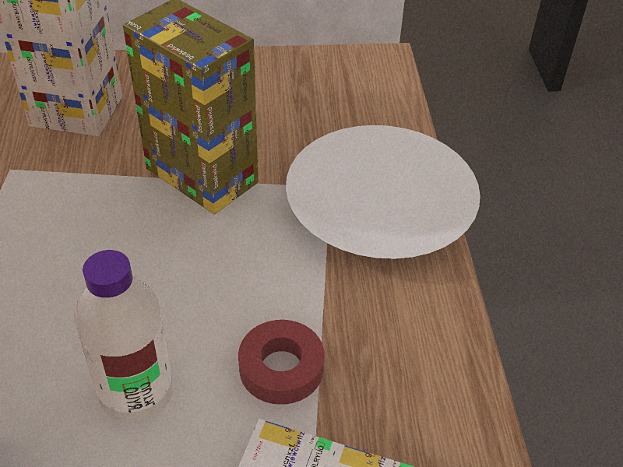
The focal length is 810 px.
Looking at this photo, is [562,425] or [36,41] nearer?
[36,41]

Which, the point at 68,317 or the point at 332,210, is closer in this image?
the point at 68,317

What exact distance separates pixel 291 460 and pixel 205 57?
0.320 m

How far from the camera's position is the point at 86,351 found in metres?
0.558

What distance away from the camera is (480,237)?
1.693 metres

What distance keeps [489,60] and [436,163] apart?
1435 mm

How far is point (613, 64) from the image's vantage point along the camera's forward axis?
2135mm

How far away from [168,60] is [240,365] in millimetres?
255

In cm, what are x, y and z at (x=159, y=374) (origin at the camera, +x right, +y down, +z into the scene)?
(-11.0, 10.2, 58.7)

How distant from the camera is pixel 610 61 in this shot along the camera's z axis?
2147 mm

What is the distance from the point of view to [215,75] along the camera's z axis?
2.164 feet

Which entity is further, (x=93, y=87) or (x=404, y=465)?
(x=93, y=87)

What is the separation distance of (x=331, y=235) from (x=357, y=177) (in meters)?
0.096

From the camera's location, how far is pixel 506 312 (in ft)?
5.107

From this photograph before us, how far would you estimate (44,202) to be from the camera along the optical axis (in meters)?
0.767

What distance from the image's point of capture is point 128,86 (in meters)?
0.896

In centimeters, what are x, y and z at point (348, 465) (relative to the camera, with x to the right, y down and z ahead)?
(2.6, 16.1, 56.6)
